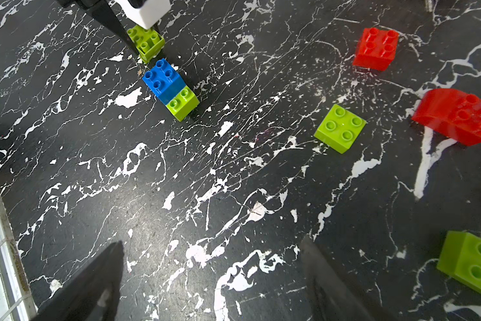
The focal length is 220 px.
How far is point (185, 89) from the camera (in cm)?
23.2
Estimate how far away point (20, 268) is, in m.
0.260
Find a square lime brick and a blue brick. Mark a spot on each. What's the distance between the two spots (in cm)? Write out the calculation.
Square lime brick: pixel (342, 125), depth ≈ 20.6 cm
Blue brick: pixel (162, 79), depth ≈ 22.5 cm
Gap across the image ≈ 18.0 cm
Depth gap = 22.5 - 20.6 = 1.9 cm
Distance = √(gap across the image² + depth gap²) = √(18.0² + 1.9²) = 18.1 cm
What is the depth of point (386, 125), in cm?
21.7
